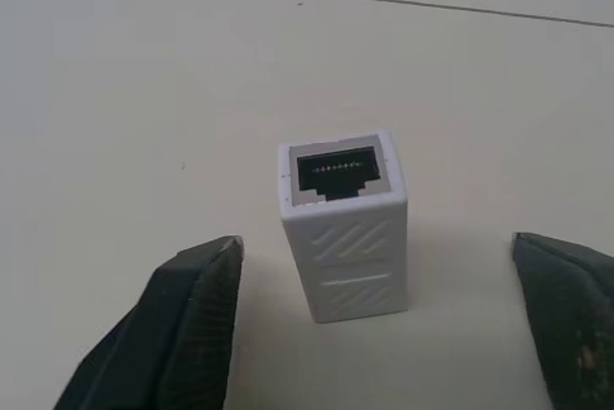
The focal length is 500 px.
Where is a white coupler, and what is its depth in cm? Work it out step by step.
Pixel: (344, 225)
Edge pixels: (286, 237), (406, 220)
Size in pixels = √((406 − 286)² + (237 − 220)²) = 121 px
Actual size ≈ 2.0 cm
Depth = focal length × actual size ÷ size in pixels = 500 × 2.0 ÷ 121 = 8.3 cm
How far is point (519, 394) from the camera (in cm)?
8.7
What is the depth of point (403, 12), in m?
0.17
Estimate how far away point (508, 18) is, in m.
0.16
